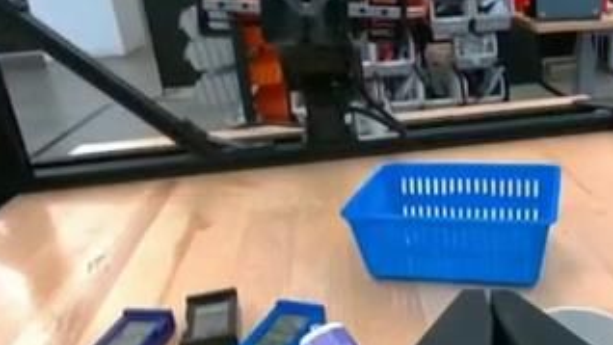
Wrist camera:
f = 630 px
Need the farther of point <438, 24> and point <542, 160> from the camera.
Point <438, 24>
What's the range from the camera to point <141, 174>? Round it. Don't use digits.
Seventy-six centimetres
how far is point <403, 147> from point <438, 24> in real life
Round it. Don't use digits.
One hundred fifty-five centimetres
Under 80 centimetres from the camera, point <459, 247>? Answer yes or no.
Yes
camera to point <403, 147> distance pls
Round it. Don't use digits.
Seventy-three centimetres
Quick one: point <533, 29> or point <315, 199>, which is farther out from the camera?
Point <533, 29>
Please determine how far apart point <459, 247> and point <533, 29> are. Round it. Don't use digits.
One hundred eighty-six centimetres
